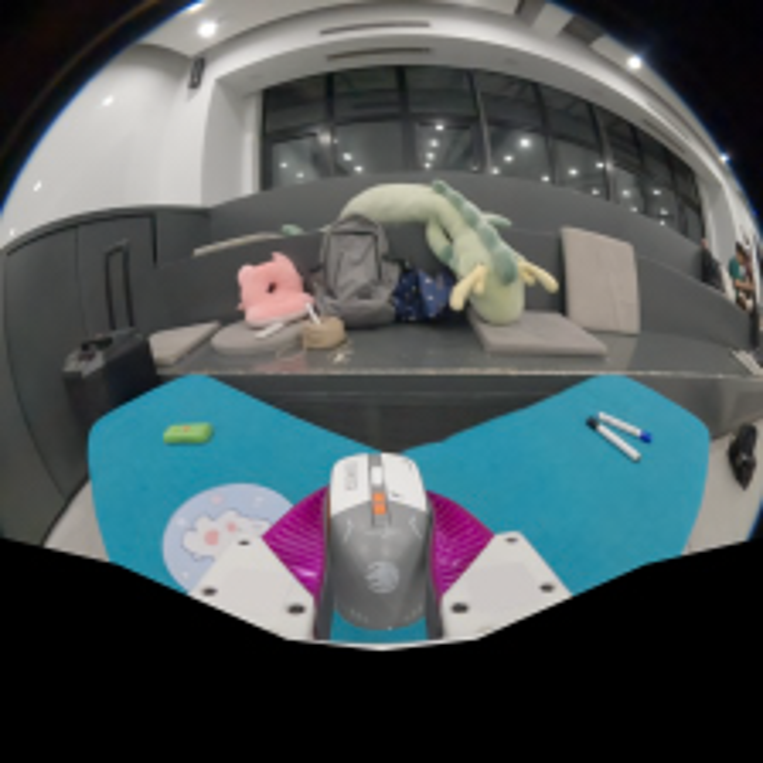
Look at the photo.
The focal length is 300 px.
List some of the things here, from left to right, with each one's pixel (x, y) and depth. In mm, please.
1. gray cushion: [168, 345]; 1016 mm
2. green eraser: [189, 430]; 487 mm
3. gray cushion: [240, 338]; 998 mm
4. pink plush pillow: [270, 291]; 1220 mm
5. gray backpack: [355, 281]; 1065 mm
6. dark blue bag: [417, 298]; 1093 mm
7. green dragon plush toy: [495, 281]; 880 mm
8. gray cushion: [536, 332]; 920 mm
9. gray cushion: [601, 274]; 1016 mm

